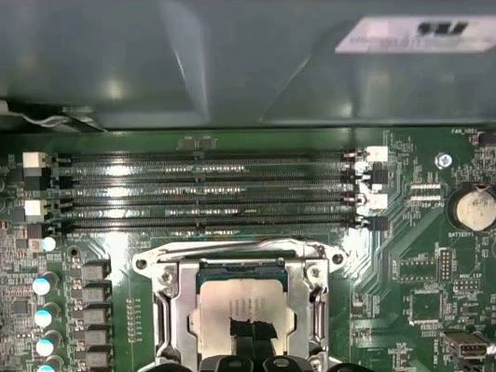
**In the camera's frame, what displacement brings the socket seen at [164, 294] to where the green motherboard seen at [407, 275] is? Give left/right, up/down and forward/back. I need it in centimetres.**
right by 12.0cm; up by 0.7cm; forward by 0.7cm

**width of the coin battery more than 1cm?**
yes

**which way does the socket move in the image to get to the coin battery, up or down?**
up

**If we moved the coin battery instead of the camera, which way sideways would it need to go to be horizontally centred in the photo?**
left

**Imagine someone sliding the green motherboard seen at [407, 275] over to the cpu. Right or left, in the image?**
left

